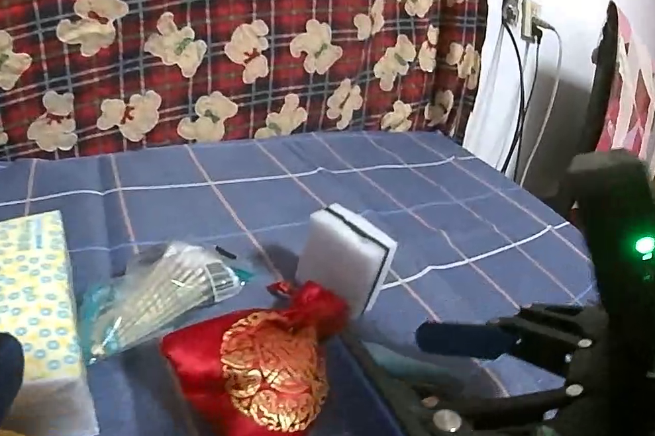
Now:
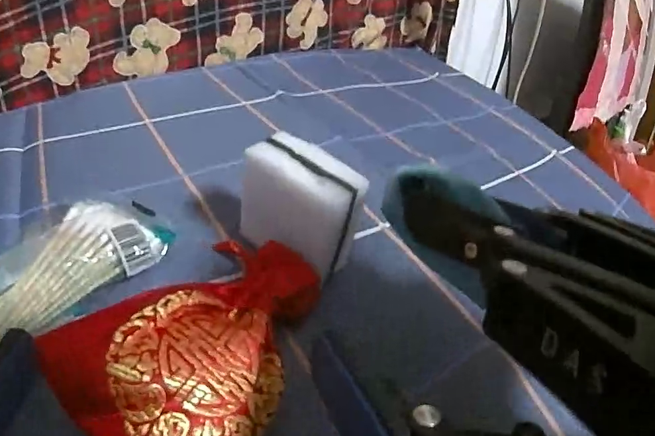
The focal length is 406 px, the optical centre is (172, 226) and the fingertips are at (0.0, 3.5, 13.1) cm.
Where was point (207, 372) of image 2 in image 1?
[287, 363]
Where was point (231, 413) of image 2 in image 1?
[303, 392]
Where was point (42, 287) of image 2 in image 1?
[152, 303]
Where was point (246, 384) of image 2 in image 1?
[310, 374]
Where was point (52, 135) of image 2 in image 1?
[129, 184]
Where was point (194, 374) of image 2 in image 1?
[279, 364]
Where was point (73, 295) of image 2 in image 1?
[176, 310]
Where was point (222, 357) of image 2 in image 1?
[295, 354]
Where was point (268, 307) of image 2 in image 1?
[316, 326]
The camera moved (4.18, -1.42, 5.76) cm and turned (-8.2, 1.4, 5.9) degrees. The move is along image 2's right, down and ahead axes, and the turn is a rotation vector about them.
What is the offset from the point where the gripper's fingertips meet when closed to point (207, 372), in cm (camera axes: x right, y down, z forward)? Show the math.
Same point in image 1: (287, 363)
Lens distortion: small
With the camera's turn undone = (287, 363) rotated by (8.2, -1.4, -5.9) degrees = (283, 289)
Parallax in y = 289 - 372 = -83 px
Pixels from centre = 289 - 226 = 63 px
Depth = (focal length · move down - pixels from centre · move ahead) / parallax = (406 · (-1.42) - 63 · 5.76) / (-83) = (-576.52 - 362.88) / (-83) = -939.4 / (-83) = 11.3 cm
Right of the camera ≈ 1.0 cm
Down from the camera ≈ 4.3 cm
Offset = (right, down, depth) - fingertips = (1.0, 4.3, 11.3) - (0.0, 3.5, 13.1) = (1.0, 0.8, -1.8) cm
Between the fingers? yes
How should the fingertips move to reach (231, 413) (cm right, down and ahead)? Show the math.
Same point in image 1: (303, 392)
Lens distortion: significant, but it mostly cancels in the depth
With the camera's turn undone = (303, 392) rotated by (8.2, -1.4, -5.9) degrees = (299, 314)
Parallax in y = 314 - 413 = -99 px
Pixels from centre = 314 - 226 = 88 px
Depth = (focal length · move down - pixels from centre · move ahead) / parallax = (406 · (-1.42) - 88 · 5.76) / (-99) = (-576.52 - 506.88) / (-99) = -1083.4 / (-99) = 10.9 cm
Right of the camera ≈ 1.7 cm
Down from the camera ≈ 5.5 cm
Offset = (right, down, depth) - fingertips = (1.7, 5.5, 10.9) - (0.0, 3.5, 13.1) = (1.7, 2.0, -2.2) cm
Between the fingers? maybe
